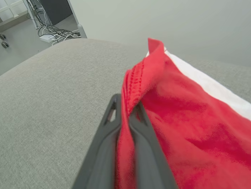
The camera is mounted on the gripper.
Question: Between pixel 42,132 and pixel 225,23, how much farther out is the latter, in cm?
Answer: 24.0 centimeters.

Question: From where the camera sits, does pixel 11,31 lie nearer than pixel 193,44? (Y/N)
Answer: N.

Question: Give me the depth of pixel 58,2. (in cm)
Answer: 195.4 centimeters.

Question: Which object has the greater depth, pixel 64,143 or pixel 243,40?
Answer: Pixel 243,40.

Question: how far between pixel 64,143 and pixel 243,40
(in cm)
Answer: 54.0 centimeters.

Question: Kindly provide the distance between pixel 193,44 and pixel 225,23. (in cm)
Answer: 12.6 centimeters.

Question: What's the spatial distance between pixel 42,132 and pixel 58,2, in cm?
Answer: 212.6 centimeters.

